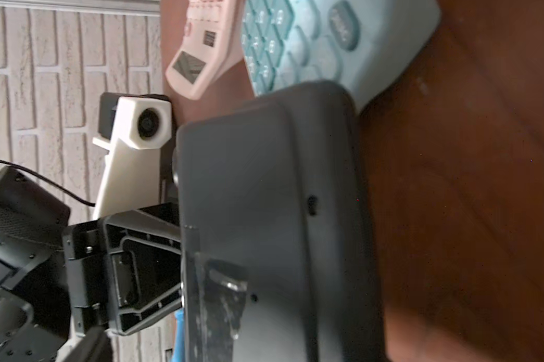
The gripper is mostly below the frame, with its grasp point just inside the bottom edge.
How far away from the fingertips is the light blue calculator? About 9.8 cm
